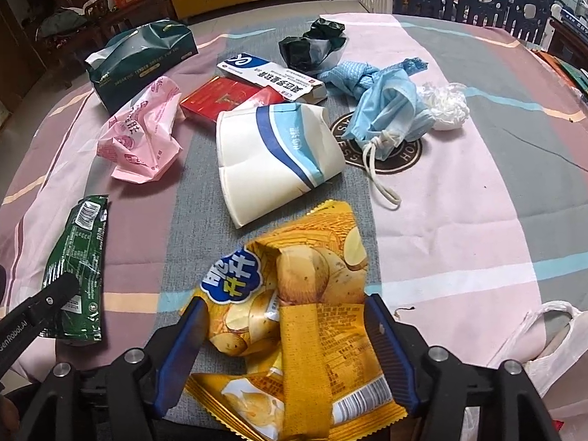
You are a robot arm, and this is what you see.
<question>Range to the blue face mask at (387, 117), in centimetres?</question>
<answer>Approx. 19.8 cm.</answer>
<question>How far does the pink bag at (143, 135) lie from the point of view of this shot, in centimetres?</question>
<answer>Approx. 22.2 cm.</answer>
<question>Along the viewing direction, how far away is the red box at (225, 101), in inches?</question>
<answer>Approx. 9.6 in.</answer>
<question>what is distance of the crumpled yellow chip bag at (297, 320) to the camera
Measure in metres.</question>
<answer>Approx. 0.108 m.</answer>
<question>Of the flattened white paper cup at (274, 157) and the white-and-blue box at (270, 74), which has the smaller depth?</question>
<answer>The flattened white paper cup.</answer>
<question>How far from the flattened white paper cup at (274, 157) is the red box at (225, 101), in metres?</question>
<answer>Approx. 0.107 m.</answer>
